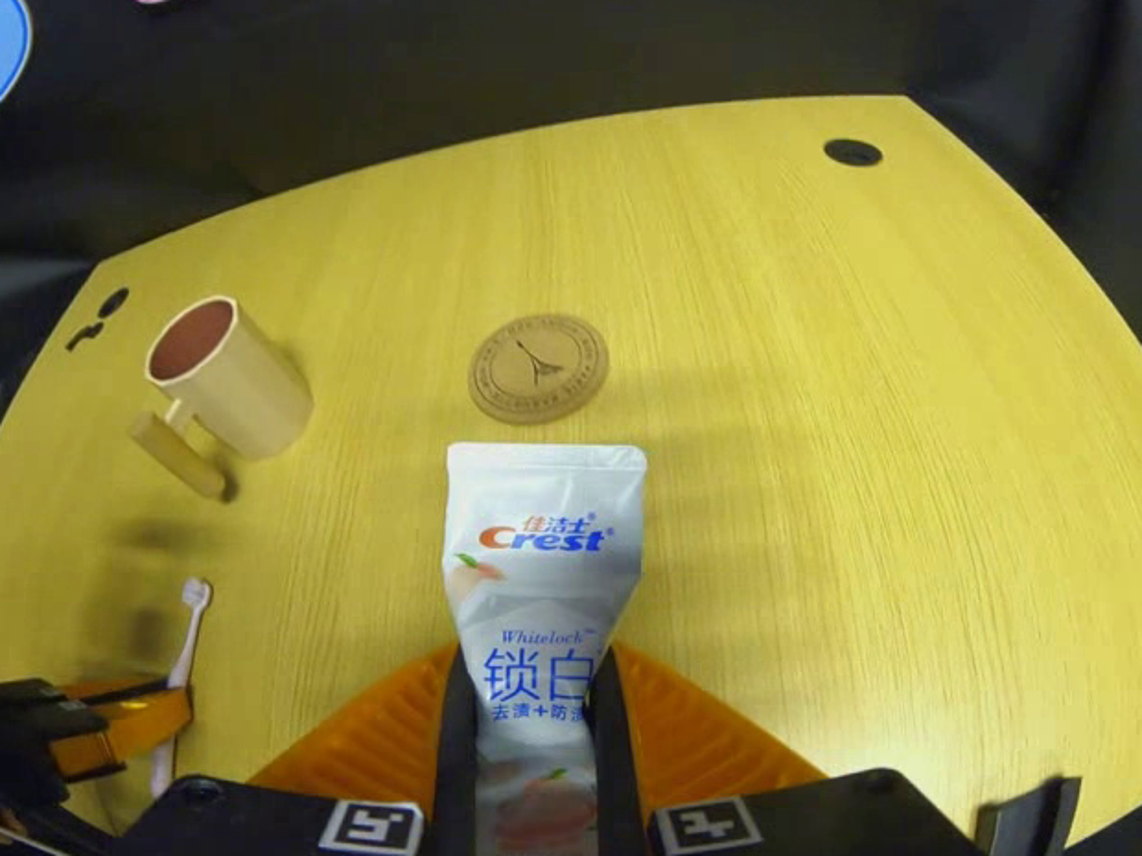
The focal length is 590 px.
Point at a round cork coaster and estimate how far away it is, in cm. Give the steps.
Pixel: (536, 369)
Edge pixels: (470, 370), (606, 370)
Apparent size = 606 − 470 = 136 px
True size ≈ 9.2 cm
Depth = focal length × true size / apparent size = 590 × 9.2 / 136 = 39.9 cm
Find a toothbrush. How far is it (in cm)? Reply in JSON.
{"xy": [194, 586], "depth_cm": 32.5}
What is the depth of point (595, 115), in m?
0.564
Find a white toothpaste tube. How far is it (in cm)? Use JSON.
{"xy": [546, 497], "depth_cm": 13.2}
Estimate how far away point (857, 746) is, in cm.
19.4
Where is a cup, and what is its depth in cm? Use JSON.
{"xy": [225, 374], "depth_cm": 33.5}
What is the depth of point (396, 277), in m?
0.498
